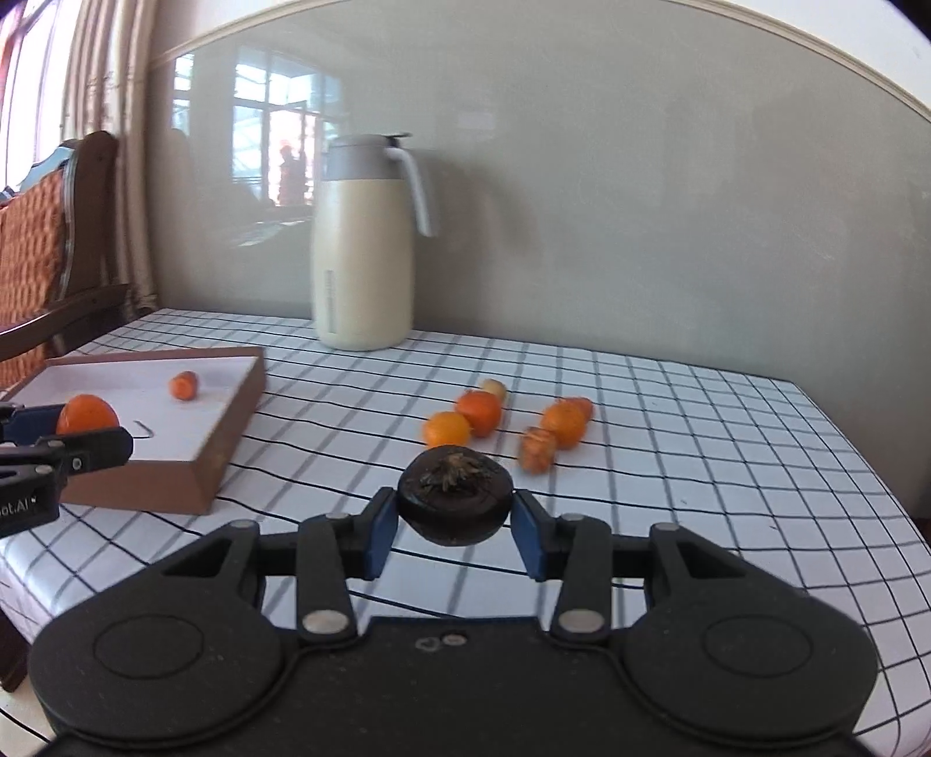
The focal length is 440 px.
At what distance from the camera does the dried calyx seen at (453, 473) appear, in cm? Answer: Depth: 13.8 centimeters.
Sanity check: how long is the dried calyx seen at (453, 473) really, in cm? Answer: It's 2.1 centimeters long.
